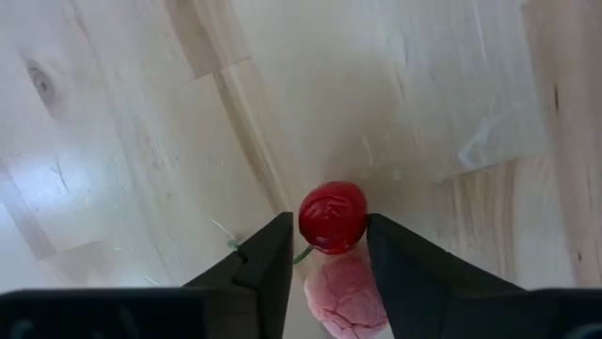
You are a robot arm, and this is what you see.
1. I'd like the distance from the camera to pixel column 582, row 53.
4.1 inches
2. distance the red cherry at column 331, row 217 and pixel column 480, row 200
2.4 inches
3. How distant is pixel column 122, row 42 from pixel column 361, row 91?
4.0 inches
